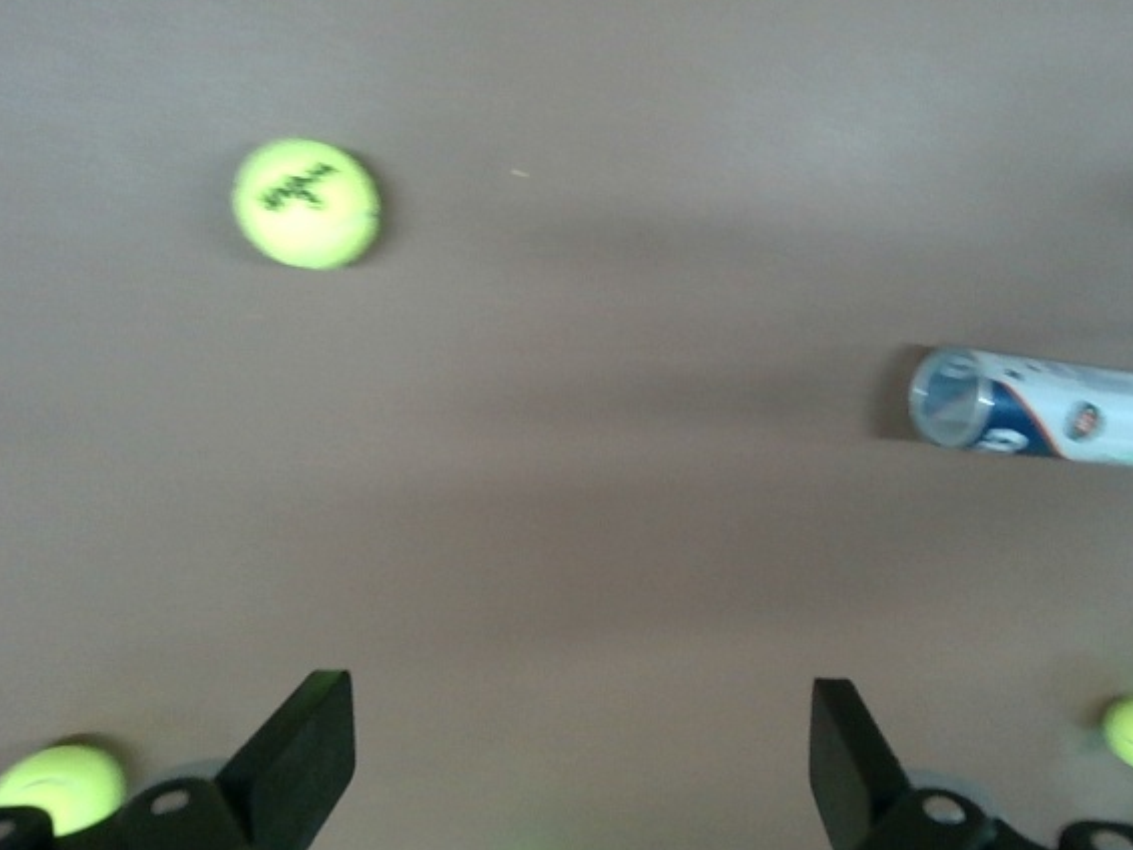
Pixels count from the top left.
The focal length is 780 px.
Input: Tap the tennis ball located at (307, 203) on its side farthest from the can located at (979, 399). Does it scoot right or left as the camera sees it?
Output: Right
Input: Which horizontal direction in the image must a gripper holding the tennis ball located at (307, 203) go to deliver it to the can located at (979, 399), right or left?
Output: Right
